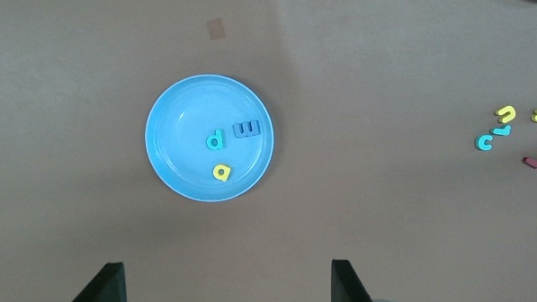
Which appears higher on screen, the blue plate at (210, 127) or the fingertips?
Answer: In the camera image, the blue plate at (210, 127) appears higher than the fingertips.
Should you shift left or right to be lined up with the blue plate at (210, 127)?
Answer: Confirmed: left.
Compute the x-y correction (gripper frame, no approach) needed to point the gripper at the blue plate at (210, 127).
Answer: You'd move 5.7 cm left and 4.2 cm up.
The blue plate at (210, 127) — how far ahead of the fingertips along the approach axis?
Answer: Something like 39.2 cm.
